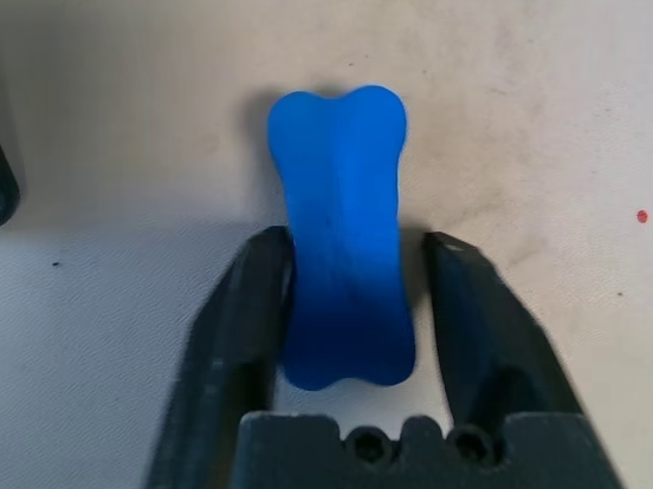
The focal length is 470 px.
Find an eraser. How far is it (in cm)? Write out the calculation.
Position in the image: (343, 262)
Opposite edges: (335, 97), (353, 377)
Apparent size = sqrt((353 - 335)^2 + (377 - 97)^2) = 281 px
True size: about 6.5 cm
Depth = focal length * true size / apparent size = 470 * 6.5 / 281 = 10.9 cm
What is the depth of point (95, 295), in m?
0.13
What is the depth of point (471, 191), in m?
0.13
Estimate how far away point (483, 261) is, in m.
0.10
